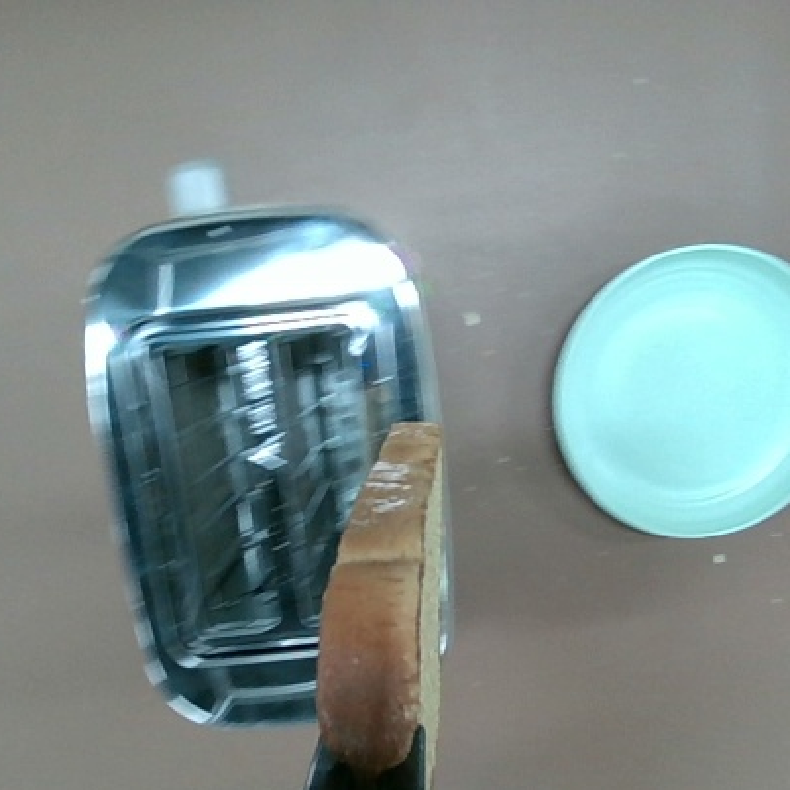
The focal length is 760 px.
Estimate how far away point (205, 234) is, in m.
0.330
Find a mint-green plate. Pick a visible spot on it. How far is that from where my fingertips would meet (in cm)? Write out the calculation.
Where the fingertips would meet: at (371, 768), depth ≈ 16.4 cm
Mint-green plate: at (702, 372), depth ≈ 52.6 cm
Forward = object depth − fingertip depth = 52.6 − 16.4 = 36.2 cm
Right of the fingertips ≈ 20.7 cm
Down from the fingertips ≈ -13.7 cm
Distance = √(forward² + right² + down²) = √(36.2² + 20.7² + (-13.7)²) = 43.9 cm
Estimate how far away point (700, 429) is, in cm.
53.3
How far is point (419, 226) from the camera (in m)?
0.507
